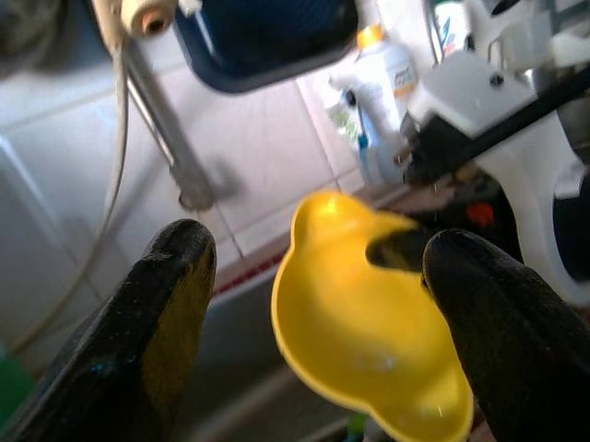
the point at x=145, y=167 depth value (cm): 48.2
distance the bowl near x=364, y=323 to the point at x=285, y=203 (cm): 38.2
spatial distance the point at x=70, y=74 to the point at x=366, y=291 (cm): 43.5
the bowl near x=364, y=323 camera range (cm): 21.0
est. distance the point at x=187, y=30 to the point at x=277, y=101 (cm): 15.5
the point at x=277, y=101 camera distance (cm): 55.8
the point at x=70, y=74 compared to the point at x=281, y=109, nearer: point at x=70, y=74
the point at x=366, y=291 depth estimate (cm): 21.6
